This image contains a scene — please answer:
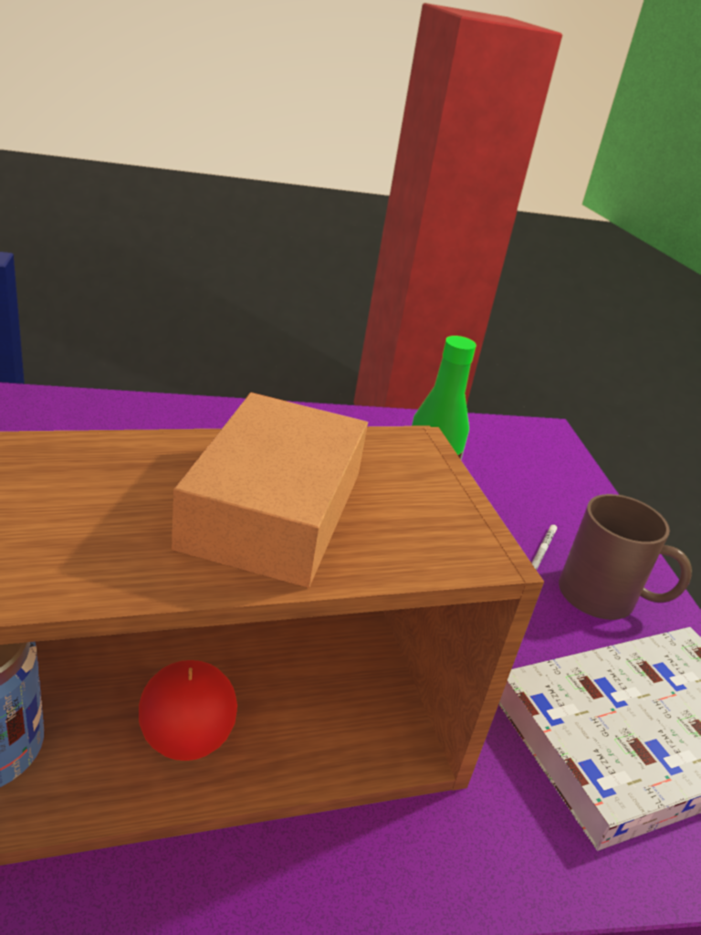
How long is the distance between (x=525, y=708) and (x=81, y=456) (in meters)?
0.414

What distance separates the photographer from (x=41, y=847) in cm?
52.3

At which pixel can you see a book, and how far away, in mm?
(616,731), 655 mm

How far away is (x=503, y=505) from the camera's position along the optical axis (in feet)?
3.182

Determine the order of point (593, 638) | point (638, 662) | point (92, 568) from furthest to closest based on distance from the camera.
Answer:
point (593, 638) → point (638, 662) → point (92, 568)

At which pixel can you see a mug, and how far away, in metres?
(615, 562), 0.782 metres

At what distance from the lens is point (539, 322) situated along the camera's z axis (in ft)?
11.482

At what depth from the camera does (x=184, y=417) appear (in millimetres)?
1031

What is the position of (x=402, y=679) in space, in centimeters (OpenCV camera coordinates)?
(4.6, 18.6, 69.2)

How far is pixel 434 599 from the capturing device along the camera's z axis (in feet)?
1.606

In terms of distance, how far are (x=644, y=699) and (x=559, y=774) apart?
0.115 meters

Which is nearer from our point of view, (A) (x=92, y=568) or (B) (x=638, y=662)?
(A) (x=92, y=568)

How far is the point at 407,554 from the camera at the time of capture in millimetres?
511

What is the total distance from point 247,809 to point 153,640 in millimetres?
181

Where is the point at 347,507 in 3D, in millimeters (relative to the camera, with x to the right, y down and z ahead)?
(-2, 27, 545)

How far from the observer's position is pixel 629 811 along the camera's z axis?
593mm

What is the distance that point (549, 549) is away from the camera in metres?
0.908

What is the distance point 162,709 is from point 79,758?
81 millimetres

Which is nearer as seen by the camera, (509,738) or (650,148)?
(509,738)
